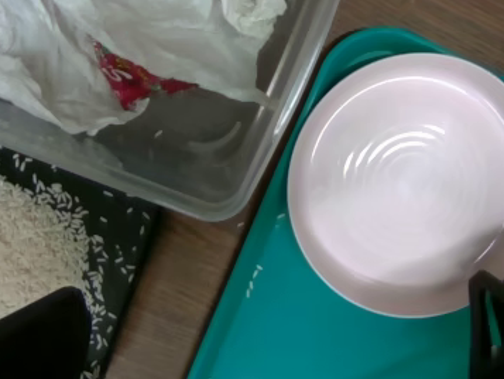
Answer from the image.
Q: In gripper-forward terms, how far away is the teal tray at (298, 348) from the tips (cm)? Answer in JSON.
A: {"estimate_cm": 17}
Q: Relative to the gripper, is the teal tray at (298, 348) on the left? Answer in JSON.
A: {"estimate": true}
